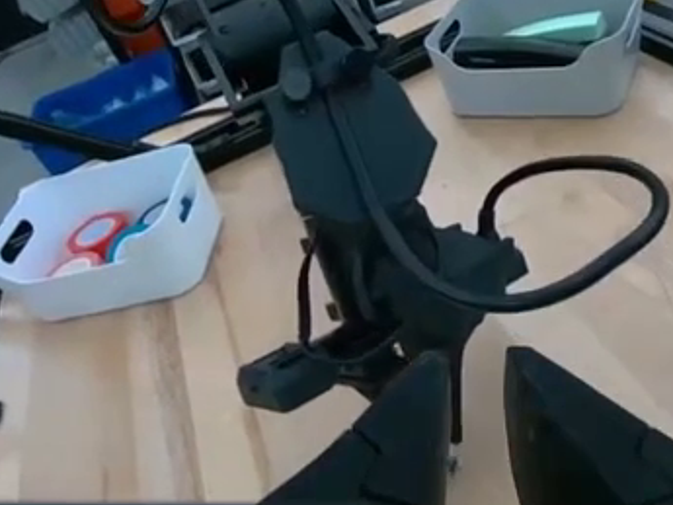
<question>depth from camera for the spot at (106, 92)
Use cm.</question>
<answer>260.3cm</answer>
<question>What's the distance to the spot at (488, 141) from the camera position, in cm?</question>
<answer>61.2cm</answer>
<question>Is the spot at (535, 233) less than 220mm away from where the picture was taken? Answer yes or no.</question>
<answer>no</answer>
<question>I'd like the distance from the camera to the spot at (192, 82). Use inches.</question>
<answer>97.8in</answer>
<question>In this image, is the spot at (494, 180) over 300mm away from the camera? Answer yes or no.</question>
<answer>yes</answer>
